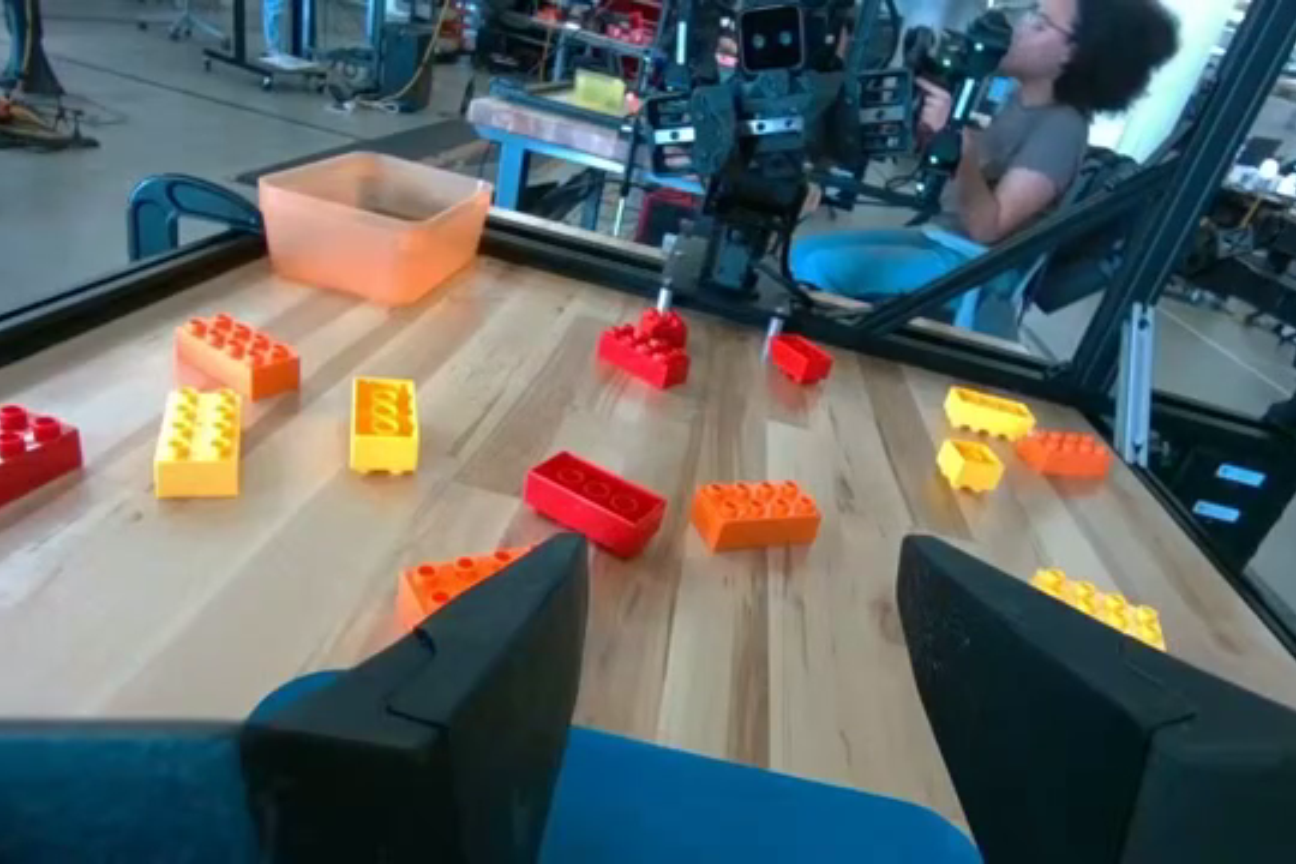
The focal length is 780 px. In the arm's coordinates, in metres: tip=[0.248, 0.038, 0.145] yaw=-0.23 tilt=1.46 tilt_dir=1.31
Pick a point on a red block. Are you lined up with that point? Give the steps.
Red block: pixel (13, 452)
Where the gripper would land if it went straight down: below the picture
Offset right in the picture ≈ -0.260 m
Offset up in the picture ≈ 0.189 m
Picture right, in the arm's axes = (cos(yaw), sin(yaw)) = (cos(-0.23), sin(-0.23)) = (0.974, -0.228)
Picture up, in the arm's axes = (-sin(yaw), cos(yaw)) = (0.228, 0.974)
Move = offset right * picture right + offset up * picture up = -0.260 * (0.974, -0.228) + 0.189 * (0.228, 0.974) = (-0.210, 0.243) m
New position = tip + move = (0.248, 0.038) + (-0.210, 0.243) = (0.038, 0.281) m
Distance to move = sqrt((-0.210)^2 + 0.243^2) = 0.321 m
Lined up (within 0.02 m)? 0.321 >= 0.02, so no
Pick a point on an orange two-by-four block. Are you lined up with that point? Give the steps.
Orange two-by-four block: pixel (747, 514)
Where the gripper would land if it went straight down: below the picture
Offset right in the picture ≈ 0.055 m
Offset up in the picture ≈ 0.254 m
Picture right, in the arm's axes = (cos(yaw), sin(yaw)) = (cos(-0.23), sin(-0.23)) = (0.974, -0.228)
Picture up, in the arm's axes = (-sin(yaw), cos(yaw)) = (0.228, 0.974)
Move = offset right * picture right + offset up * picture up = 0.055 * (0.974, -0.228) + 0.254 * (0.228, 0.974) = (0.111, 0.235) m
New position = tip + move = (0.248, 0.038) + (0.111, 0.235) = (0.359, 0.273) m
Distance to move = sqrt(0.111^2 + 0.235^2) = 0.260 m
Lined up (within 0.02 m)? 0.260 >= 0.02, so no
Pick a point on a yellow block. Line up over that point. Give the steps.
Yellow block: pixel (198, 433)
Where the gripper would land if it went straight down: below the picture
Offset right in the picture ≈ -0.207 m
Offset up in the picture ≈ 0.228 m
Picture right, in the arm's axes = (cos(yaw), sin(yaw)) = (cos(-0.23), sin(-0.23)) = (0.974, -0.228)
Picture up, in the arm's axes = (-sin(yaw), cos(yaw)) = (0.228, 0.974)
Move = offset right * picture right + offset up * picture up = -0.207 * (0.974, -0.228) + 0.228 * (0.228, 0.974) = (-0.150, 0.269) m
New position = tip + move = (0.248, 0.038) + (-0.150, 0.269) = (0.098, 0.307) m
Distance to move = sqrt((-0.150)^2 + 0.269^2) = 0.308 m
Already lined up (within 0.02 m)? 0.308 >= 0.02, so no
